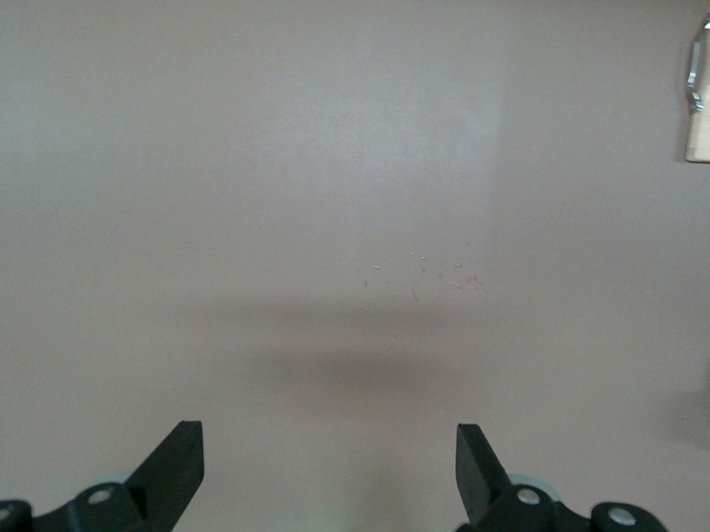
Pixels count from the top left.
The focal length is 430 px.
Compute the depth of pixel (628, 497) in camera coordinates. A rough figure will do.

about 64 cm

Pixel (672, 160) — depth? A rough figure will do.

about 56 cm

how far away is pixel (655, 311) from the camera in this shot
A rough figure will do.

about 59 cm

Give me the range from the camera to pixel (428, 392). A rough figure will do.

about 62 cm

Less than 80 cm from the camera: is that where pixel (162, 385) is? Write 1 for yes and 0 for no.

1

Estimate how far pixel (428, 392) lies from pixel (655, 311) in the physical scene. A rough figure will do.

about 34 cm

